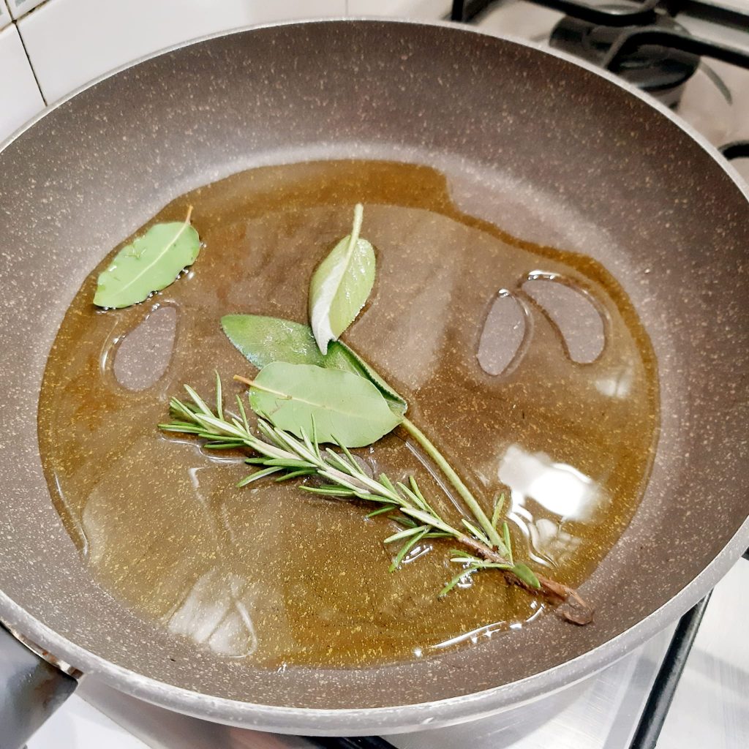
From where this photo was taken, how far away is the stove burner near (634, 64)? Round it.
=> It's roughly 44 cm from the lens.
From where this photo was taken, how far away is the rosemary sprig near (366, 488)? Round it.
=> It's roughly 32 cm from the lens.
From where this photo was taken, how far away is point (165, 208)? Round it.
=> It's roughly 40 cm from the lens.
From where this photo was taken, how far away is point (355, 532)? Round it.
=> It's roughly 32 cm from the lens.
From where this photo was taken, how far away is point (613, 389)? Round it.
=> It's roughly 36 cm from the lens.
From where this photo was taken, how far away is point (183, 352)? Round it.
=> It's roughly 36 cm from the lens.
